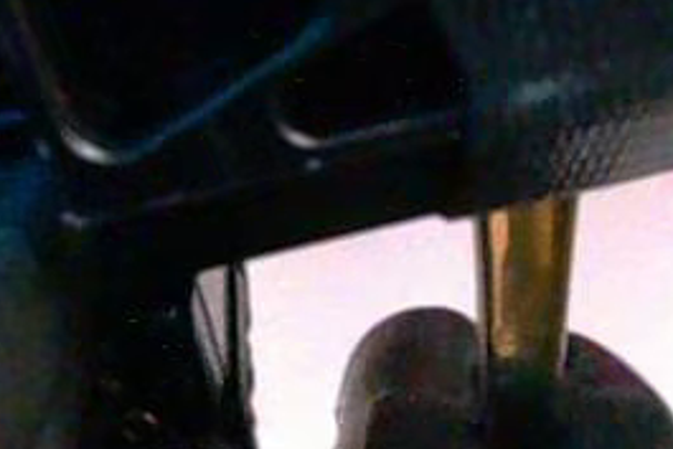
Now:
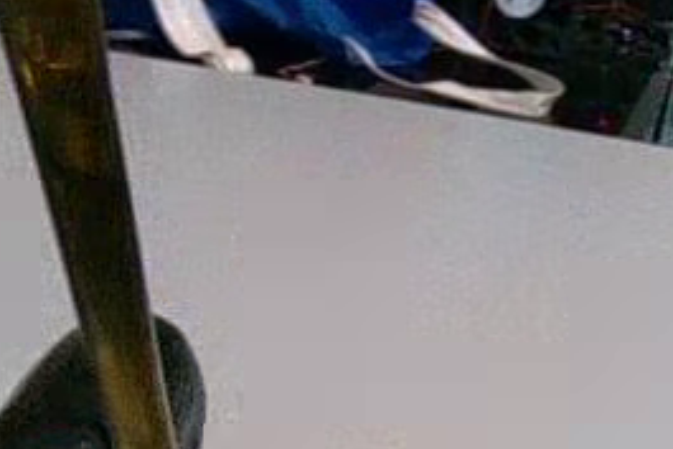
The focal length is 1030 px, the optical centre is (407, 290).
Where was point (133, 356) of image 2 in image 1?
on the gripper
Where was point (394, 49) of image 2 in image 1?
hidden
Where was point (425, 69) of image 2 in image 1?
hidden
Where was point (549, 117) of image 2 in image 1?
out of view
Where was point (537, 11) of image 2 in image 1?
out of view
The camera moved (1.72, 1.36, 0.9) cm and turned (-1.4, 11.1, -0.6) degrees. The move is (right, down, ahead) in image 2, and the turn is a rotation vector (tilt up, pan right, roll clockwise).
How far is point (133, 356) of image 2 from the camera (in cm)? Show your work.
In image 1: it moves with the camera, so can't triangulate
Depth by eye ~ 7.1 cm
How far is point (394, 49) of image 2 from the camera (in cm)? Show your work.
In image 1: hidden, so can't triangulate
Depth by eye ~ 91.3 cm
